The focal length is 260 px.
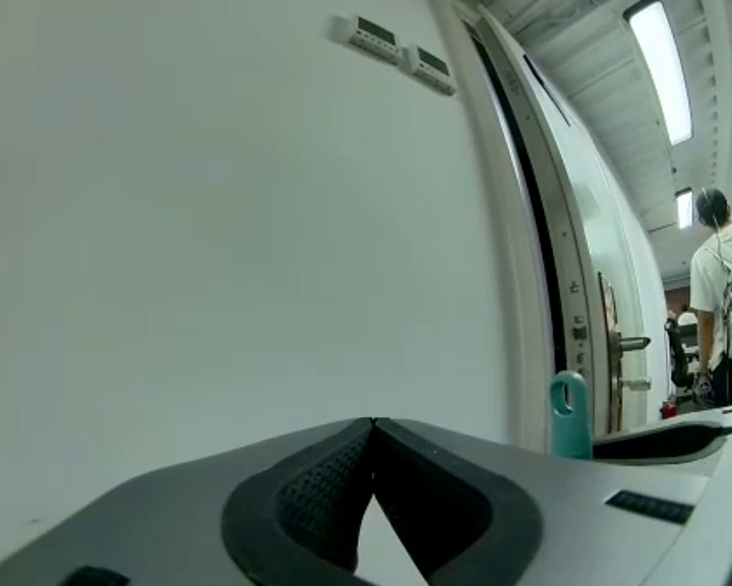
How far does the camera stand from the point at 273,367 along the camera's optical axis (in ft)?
0.60

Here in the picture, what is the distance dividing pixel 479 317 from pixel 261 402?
0.25 m

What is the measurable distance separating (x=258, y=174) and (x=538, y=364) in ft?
1.31

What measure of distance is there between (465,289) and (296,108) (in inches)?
10.63

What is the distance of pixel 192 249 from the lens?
16.9 centimetres

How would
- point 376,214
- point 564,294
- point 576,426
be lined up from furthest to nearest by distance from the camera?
1. point 564,294
2. point 376,214
3. point 576,426

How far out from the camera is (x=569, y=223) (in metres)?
0.40

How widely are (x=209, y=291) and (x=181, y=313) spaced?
0.03m

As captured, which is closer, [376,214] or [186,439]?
[186,439]

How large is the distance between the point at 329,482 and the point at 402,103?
1.342 ft

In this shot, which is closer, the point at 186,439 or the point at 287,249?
the point at 186,439

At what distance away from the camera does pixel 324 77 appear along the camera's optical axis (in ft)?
0.85

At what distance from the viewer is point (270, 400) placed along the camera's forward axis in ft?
0.57

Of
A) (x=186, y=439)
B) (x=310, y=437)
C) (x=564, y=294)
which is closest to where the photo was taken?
(x=310, y=437)

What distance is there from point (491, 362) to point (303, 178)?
0.29 metres

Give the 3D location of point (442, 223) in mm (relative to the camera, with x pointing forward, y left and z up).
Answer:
(298, -90, 83)

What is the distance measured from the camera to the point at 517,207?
363 mm

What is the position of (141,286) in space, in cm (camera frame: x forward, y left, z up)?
(14.9, 15.3, 0.5)

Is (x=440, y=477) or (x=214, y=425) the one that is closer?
(x=440, y=477)

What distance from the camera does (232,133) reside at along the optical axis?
0.647 feet

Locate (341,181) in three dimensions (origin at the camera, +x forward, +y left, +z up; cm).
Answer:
(24.1, 2.4, 10.7)

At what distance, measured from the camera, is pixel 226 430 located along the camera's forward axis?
157 mm

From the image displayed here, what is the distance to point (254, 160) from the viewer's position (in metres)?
0.20
